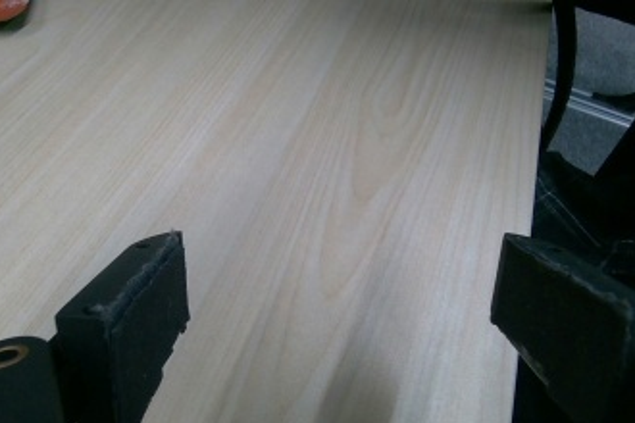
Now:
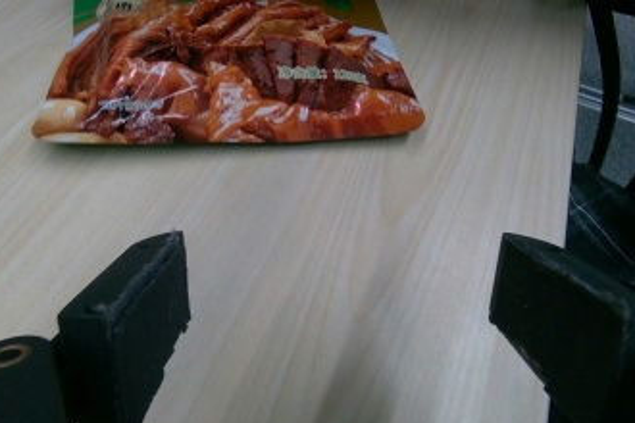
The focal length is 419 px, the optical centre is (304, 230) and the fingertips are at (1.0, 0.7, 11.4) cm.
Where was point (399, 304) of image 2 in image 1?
[372, 282]
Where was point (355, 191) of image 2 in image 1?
[326, 171]
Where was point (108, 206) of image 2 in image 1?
[74, 187]
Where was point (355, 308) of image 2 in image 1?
[326, 286]
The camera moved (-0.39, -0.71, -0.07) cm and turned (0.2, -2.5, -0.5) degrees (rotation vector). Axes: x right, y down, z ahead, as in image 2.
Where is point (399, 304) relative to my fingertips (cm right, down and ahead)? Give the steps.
Same point in image 1: (372, 282)
Lens distortion: small
With the camera's turn undone = (372, 282) rotated by (-0.2, 2.5, 0.5) degrees = (390, 285)
Parallax in y = 285 - 304 = -19 px
Pixels from centre = 285 - 230 = 55 px
Depth = (focal length × move down - pixels from centre × move ahead) / parallax = (419 × (-0.71) - 55 × (-0.07)) / (-19) = (-297.49 - (-3.85)) / (-19) = -293.64 / (-19) = 15.5 cm
Right of the camera = (x - centre x) × depth / focal length = (399 - 304) × 15.5 / 419 = 3.5 cm
Down from the camera = (y - centre y) × depth / focal length = (304 - 230) × 15.5 / 419 = 2.7 cm
From the fingertips = (right, down, depth) - fingertips = (3.5, 2.7, 15.5) - (1.0, 0.7, 11.4) = (2.5, 2.0, 4.1) cm
Between the fingers? no
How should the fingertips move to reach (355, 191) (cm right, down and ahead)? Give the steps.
Same point in image 1: (326, 171)
Lens distortion: small
With the camera's turn undone = (326, 171) rotated by (-0.2, 2.5, 0.5) degrees = (345, 173)
Parallax in y = 173 - 191 = -18 px
Pixels from centre = 173 - 230 = -57 px
Depth = (focal length × move down - pixels from centre × move ahead) / parallax = (419 × (-0.71) - (-57) × (-0.07)) / (-18) = (-297.49 - 3.99) / (-18) = -301.48 / (-18) = 16.7 cm
Right of the camera = (x - centre x) × depth / focal length = (355 - 304) × 16.7 / 419 = 2.0 cm
Down from the camera = (y - centre y) × depth / focal length = (191 - 230) × 16.7 / 419 = -1.6 cm
From the fingertips = (right, down, depth) - fingertips = (2.0, -1.6, 16.7) - (1.0, 0.7, 11.4) = (1.0, -2.3, 5.3) cm
Between the fingers? no
